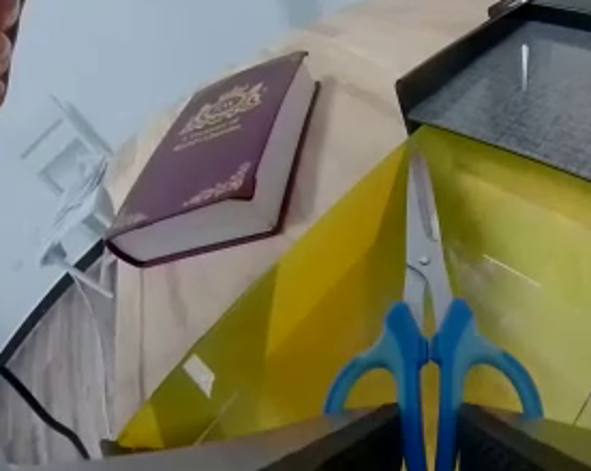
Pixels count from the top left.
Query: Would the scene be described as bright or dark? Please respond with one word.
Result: Bright
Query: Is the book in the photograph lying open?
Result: No, it is closed.
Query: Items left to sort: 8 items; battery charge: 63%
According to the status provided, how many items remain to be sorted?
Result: There are 8 items left to sort.
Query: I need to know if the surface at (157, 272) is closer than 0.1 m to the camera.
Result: No.
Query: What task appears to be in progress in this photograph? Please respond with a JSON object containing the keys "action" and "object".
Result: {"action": "handling", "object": "scissors with blue handles"}
